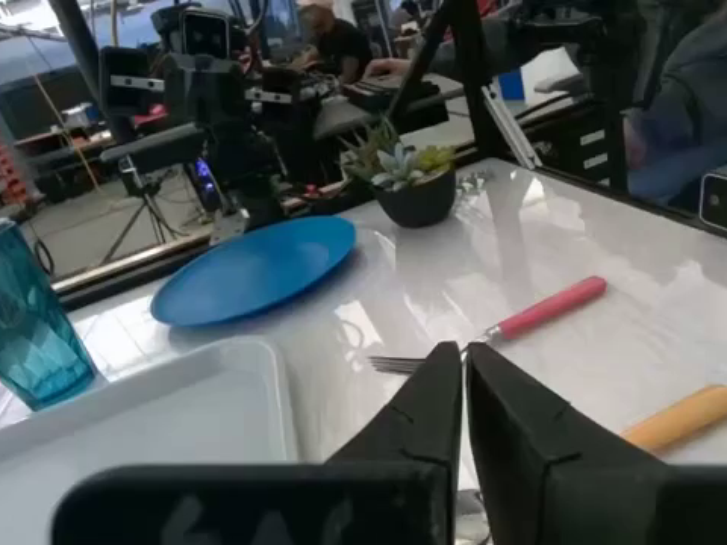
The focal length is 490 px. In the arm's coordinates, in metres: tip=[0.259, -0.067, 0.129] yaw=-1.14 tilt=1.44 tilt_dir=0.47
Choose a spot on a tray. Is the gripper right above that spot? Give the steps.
Tray: at (112, 432)
Going straight down, the gripper lands: below the image
Error right in the image ≈ -0.264 m
Error up in the image ≈ 0.161 m
Image right, in the arm's axes = (cos(yaw), sin(yaw)) = (cos(-1.14), sin(-1.14)) = (0.418, -0.909)
Image up, in the arm's axes = (-sin(yaw), cos(yaw)) = (0.909, 0.418)
Move = error right * image right + error up * image up = -0.264 * (0.418, -0.909) + 0.161 * (0.909, 0.418) = (0.036, 0.307) m
New position = tip + move = (0.259, -0.067) + (0.036, 0.307) = (0.295, 0.240) m
Length of the move = sqrt(0.036^2 + 0.307^2) = 0.309 m
Lined up (within 0.02 m)? 0.309 >= 0.02, so no
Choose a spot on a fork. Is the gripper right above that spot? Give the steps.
Fork: at (512, 321)
Going straight down, the gripper lands: below the image
Error right in the image ≈ 0.023 m
Error up in the image ≈ 0.190 m
Image right, in the arm's axes = (cos(yaw), sin(yaw)) = (cos(-1.14), sin(-1.14)) = (0.418, -0.909)
Image up, in the arm's axes = (-sin(yaw), cos(yaw)) = (0.909, 0.418)
Move = error right * image right + error up * image up = 0.023 * (0.418, -0.909) + 0.190 * (0.909, 0.418) = (0.182, 0.059) m
New position = tip + move = (0.259, -0.067) + (0.182, 0.059) = (0.441, -0.008) m
Length of the move = sqrt(0.182^2 + 0.059^2) = 0.191 m
Lined up (within 0.02 m)? 0.191 >= 0.02, so no
